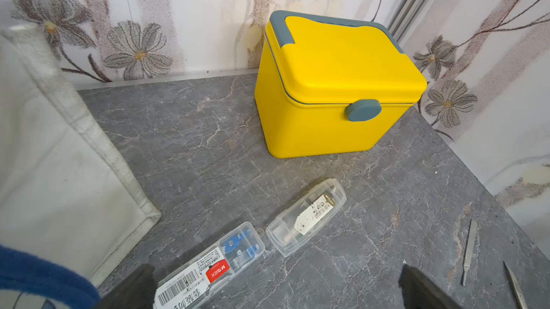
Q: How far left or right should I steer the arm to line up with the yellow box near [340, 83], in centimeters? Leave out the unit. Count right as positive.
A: +7.2
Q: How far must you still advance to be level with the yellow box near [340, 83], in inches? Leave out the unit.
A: 8.4
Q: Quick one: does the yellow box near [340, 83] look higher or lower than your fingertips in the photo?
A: higher
